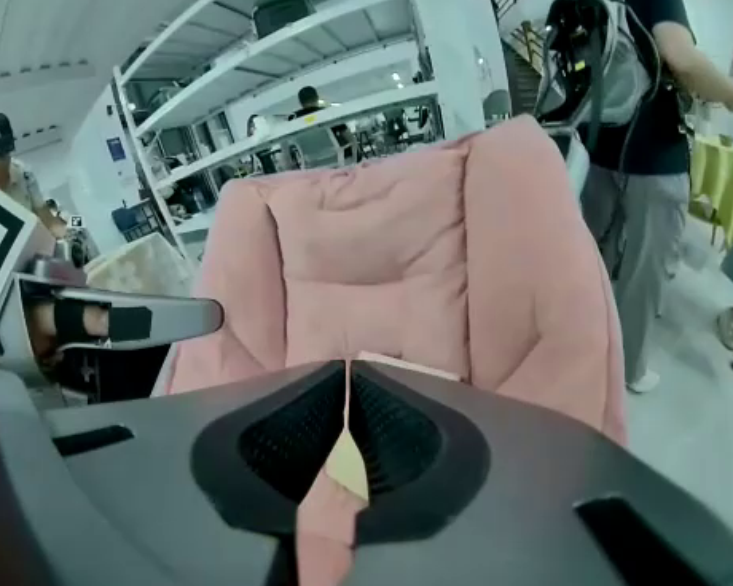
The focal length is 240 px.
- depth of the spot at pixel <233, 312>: 40.3 centimeters
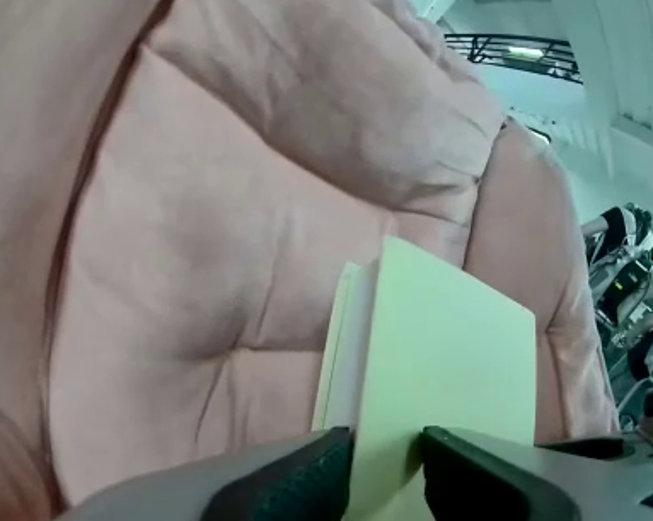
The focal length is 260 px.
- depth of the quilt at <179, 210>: 13.5 centimeters
